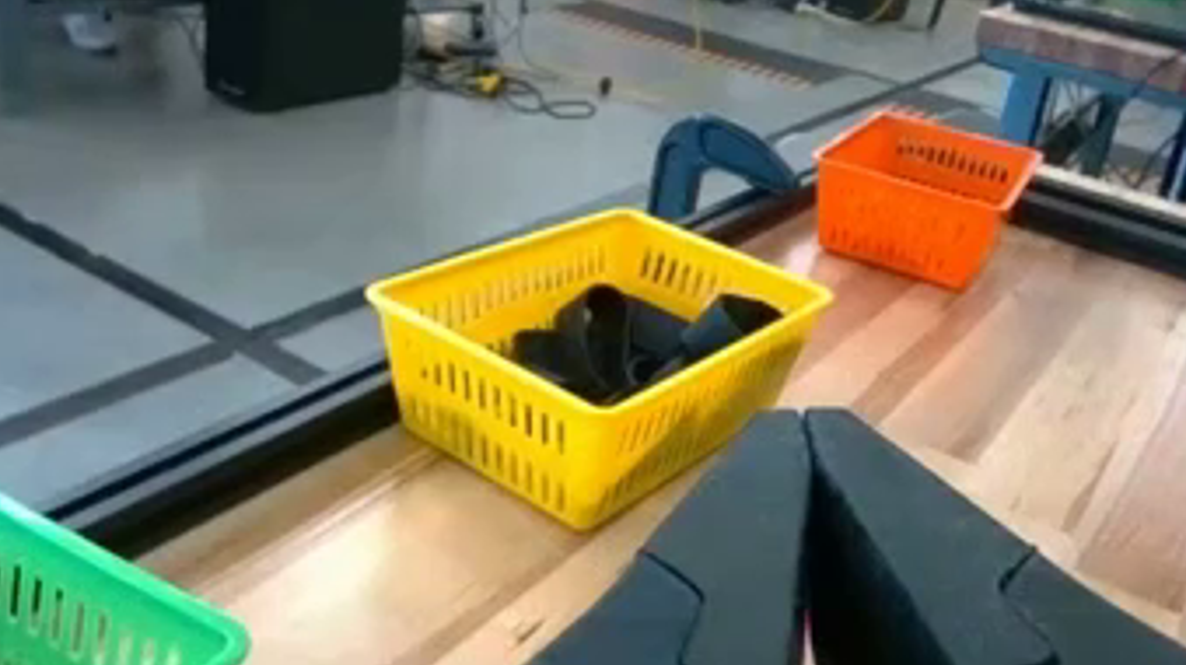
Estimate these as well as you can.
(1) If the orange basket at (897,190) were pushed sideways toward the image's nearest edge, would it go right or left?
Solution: Right
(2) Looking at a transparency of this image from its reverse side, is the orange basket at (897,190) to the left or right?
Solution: Left
